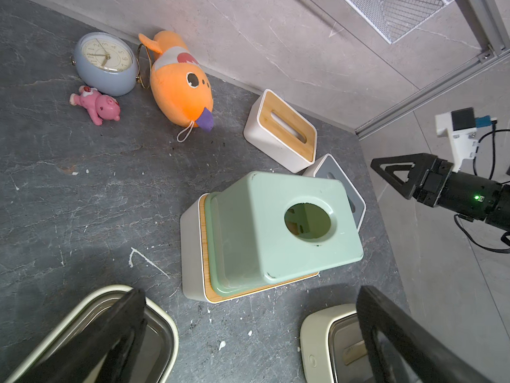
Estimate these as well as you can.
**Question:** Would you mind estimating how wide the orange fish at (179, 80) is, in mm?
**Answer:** 90 mm

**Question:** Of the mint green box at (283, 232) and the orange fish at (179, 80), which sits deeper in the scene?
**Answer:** The orange fish

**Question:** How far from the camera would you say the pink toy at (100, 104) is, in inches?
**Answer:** 13.1 in

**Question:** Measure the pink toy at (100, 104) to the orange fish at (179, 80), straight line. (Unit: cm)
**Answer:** 12.2 cm

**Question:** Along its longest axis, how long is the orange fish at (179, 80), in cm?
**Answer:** 17.7 cm

